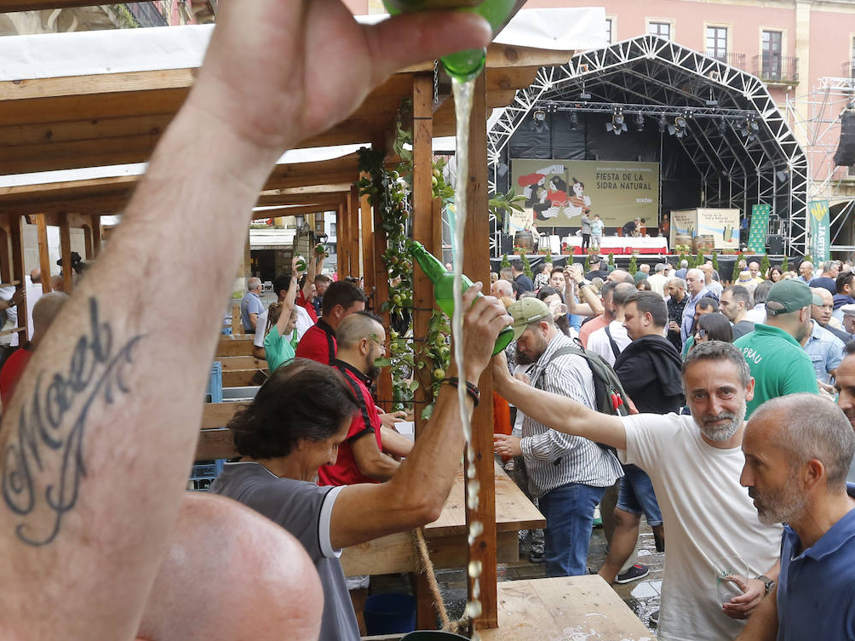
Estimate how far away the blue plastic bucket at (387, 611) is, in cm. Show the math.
Edge pixels: (364, 614), (416, 614)
True span ≈ 26.2 cm
Span in the image = 416 - 364 = 52 px
Focal length ≈ 840 px
Distance = focal length × true span / span in the image = 840 × 26.2 / 52 = 423.2 cm
